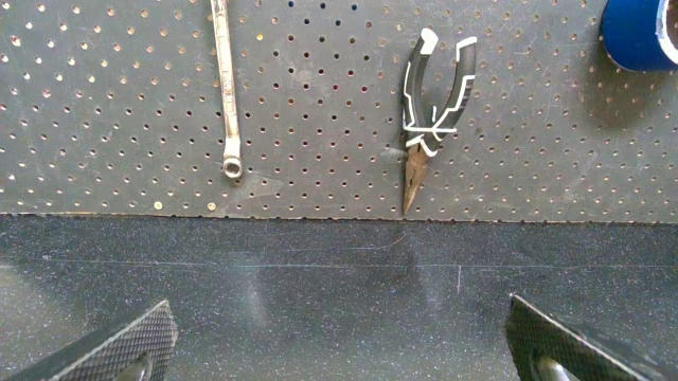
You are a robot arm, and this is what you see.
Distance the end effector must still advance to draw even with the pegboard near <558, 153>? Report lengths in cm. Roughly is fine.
Around 26 cm to go.
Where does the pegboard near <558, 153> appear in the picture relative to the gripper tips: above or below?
In the picture, the pegboard near <558, 153> is above the gripper tips.
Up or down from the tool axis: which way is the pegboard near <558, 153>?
In the gripper frame, the vertical direction toward the pegboard near <558, 153> is down.
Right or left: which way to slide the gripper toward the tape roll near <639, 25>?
Should be right.
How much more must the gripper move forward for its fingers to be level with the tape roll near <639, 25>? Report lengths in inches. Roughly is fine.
About 10 in.
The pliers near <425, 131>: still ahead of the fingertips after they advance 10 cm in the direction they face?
yes
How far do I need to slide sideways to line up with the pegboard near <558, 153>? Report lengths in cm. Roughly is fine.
21 cm to the right to line up with the pegboard near <558, 153>.
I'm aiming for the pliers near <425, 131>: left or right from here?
Right!
